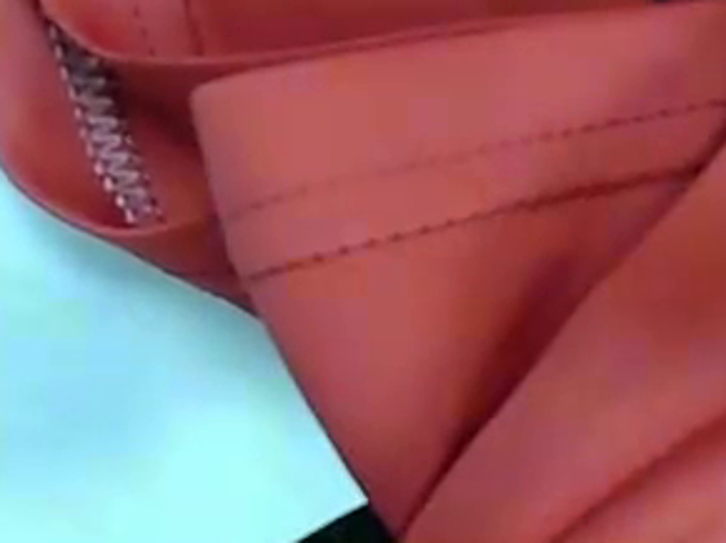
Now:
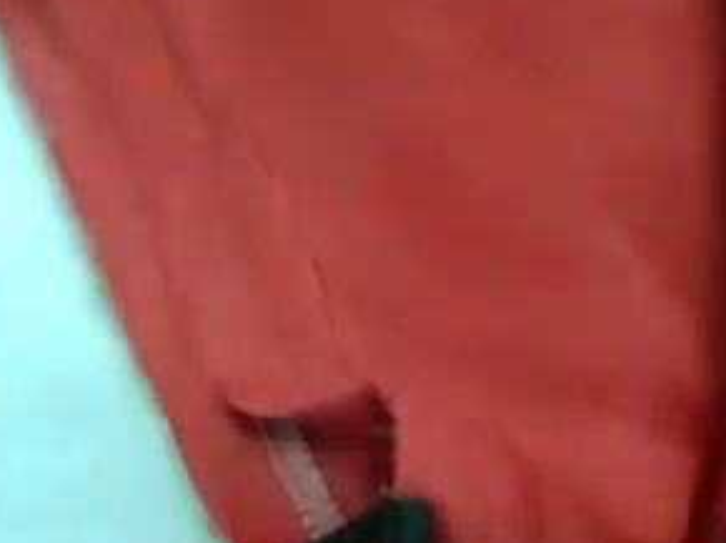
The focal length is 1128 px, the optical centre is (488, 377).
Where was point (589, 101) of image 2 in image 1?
out of view
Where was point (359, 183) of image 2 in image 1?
out of view
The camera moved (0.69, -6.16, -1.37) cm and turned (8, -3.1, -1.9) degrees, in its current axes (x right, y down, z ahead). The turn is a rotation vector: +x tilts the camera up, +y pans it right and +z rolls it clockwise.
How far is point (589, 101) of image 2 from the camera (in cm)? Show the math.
In image 1: out of view, so can't triangulate
Depth ≈ 14.4 cm
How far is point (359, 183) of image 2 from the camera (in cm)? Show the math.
In image 1: out of view, so can't triangulate
Depth ≈ 14.8 cm
